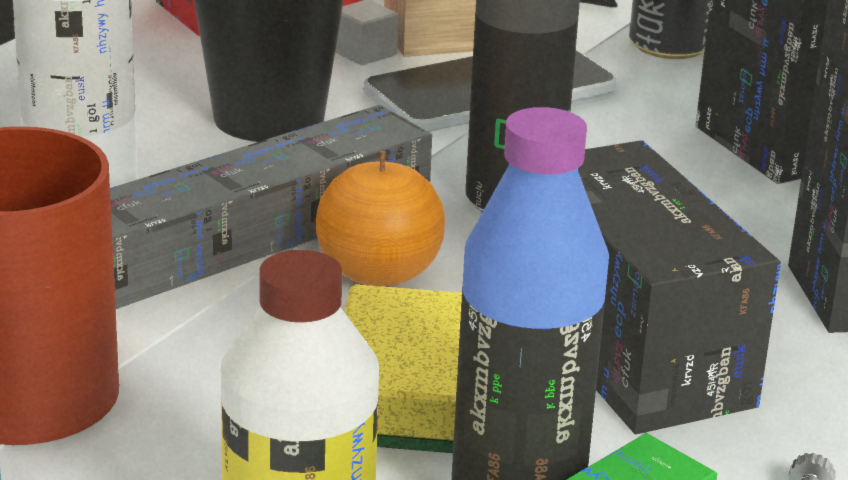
[INFO] camera depth of the bottle at (531, 311): 709 mm
[INFO] the bottle at (531, 311)–the sponge at (411, 362) distance: 132 mm
[INFO] measured distance the box at (675, 294) to the spot at pixel (667, 381): 45 mm
[INFO] the box at (675, 294) observed depth: 809 mm
[INFO] front-most of the sponge at (411, 362), the spot at pixel (505, 93): the sponge at (411, 362)
